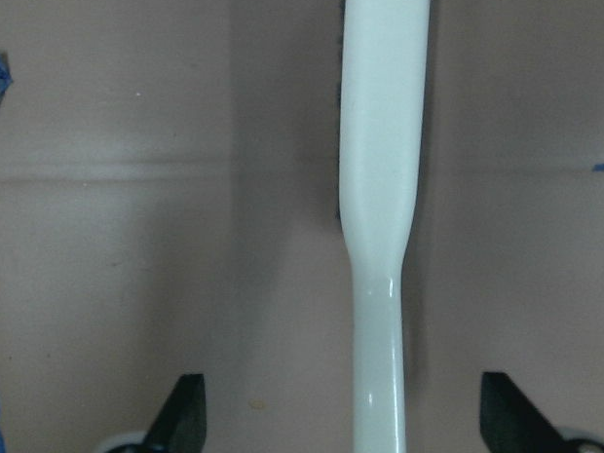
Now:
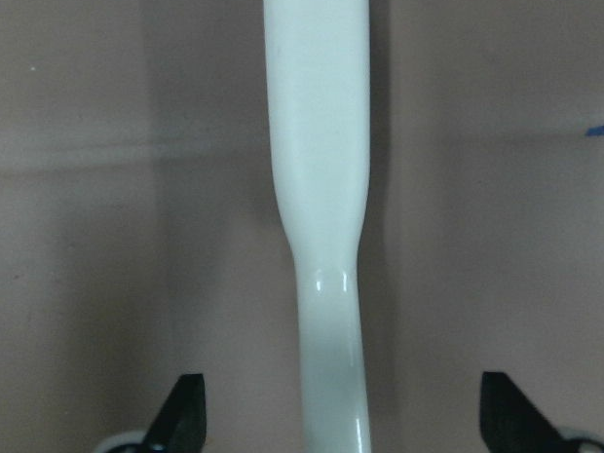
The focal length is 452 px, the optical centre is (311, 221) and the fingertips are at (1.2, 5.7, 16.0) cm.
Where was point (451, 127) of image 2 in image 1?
[480, 158]
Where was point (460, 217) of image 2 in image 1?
[482, 234]
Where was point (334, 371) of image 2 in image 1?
[379, 365]
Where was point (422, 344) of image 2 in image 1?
[444, 338]
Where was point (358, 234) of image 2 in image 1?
[404, 250]
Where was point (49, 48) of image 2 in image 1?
[151, 77]
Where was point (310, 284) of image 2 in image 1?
[363, 289]
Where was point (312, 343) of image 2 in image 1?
[362, 340]
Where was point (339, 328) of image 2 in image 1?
[385, 328]
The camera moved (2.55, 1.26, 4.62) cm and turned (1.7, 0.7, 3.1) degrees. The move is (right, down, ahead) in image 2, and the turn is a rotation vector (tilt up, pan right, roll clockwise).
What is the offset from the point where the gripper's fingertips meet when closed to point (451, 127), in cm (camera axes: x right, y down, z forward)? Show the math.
In image 1: (480, 158)
Lens distortion: small
Corrected for the turn = (480, 158) rotated by (-1.7, -0.7, -3.1) degrees = (470, 163)
Disparity in y = 163 − 127 = 36 px
Pixels from centre = 163 − 221 = -58 px
Depth = (focal length × move down − pixels from centre × move ahead) ÷ disparity = (452 × 1.26 − (-58) × 4.62) ÷ 36 = (569.52 − (-267.96)) ÷ 36 = 837.48 ÷ 36 = 23.3 cm
Right of the camera = (x − centre x) × depth ÷ focal length = (451 − 311) × 23.3 ÷ 452 = 7.2 cm
Down from the camera = (y − centre y) × depth ÷ focal length = (127 − 221) × 23.3 ÷ 452 = -4.8 cm
From the fingertips = (right, down, depth) − fingertips = (7.2, -4.8, 23.3) − (1.2, 5.7, 16.0) = (6.0, -10.5, 7.3) cm
Is that point where the fingertips would close? no
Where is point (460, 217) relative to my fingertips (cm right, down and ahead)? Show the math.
In image 1: (482, 234)
Lens distortion: small
Corrected for the turn = (482, 234) rotated by (-1.7, -0.7, -3.1) degrees = (477, 238)
Disparity in y = 238 − 217 = 21 px
Pixels from centre = 238 − 221 = 17 px
Depth = (focal length × move down − pixels from centre × move ahead) ÷ disparity = (452 × 1.26 − 17 × 4.62) ÷ 21 = (569.52 − 78.54) ÷ 21 = 490.98 ÷ 21 = 23.4 cm
Right of the camera = (x − centre x) × depth ÷ focal length = (460 − 311) × 23.4 ÷ 452 = 7.7 cm
Down from the camera = (y − centre y) × depth ÷ focal length = (217 − 221) × 23.4 ÷ 452 = -0.2 cm
From the fingertips = (right, down, depth) − fingertips = (7.7, -0.2, 23.4) − (1.2, 5.7, 16.0) = (6.5, -5.9, 7.4) cm
Is that point where the fingertips would close? no
